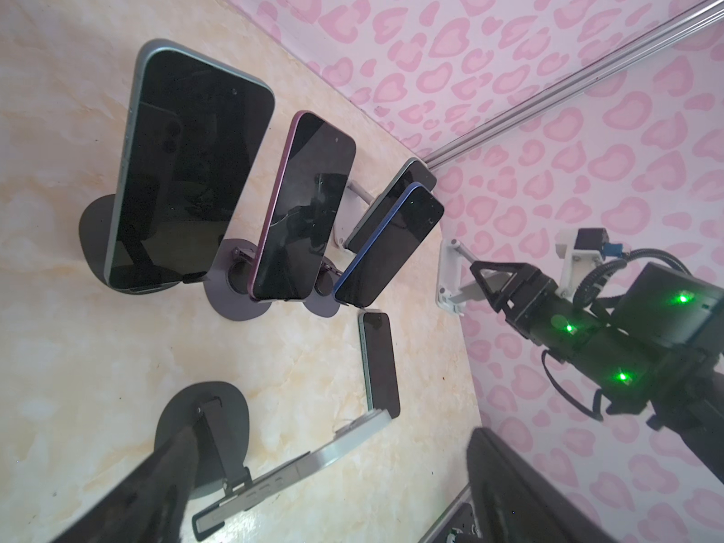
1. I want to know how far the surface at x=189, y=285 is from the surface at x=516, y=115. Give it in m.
0.815
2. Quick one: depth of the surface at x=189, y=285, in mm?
265
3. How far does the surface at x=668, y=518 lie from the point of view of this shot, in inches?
23.9
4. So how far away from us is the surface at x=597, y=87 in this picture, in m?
0.714
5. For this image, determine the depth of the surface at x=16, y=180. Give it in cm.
18.6
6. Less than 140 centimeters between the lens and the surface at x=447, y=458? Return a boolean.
true
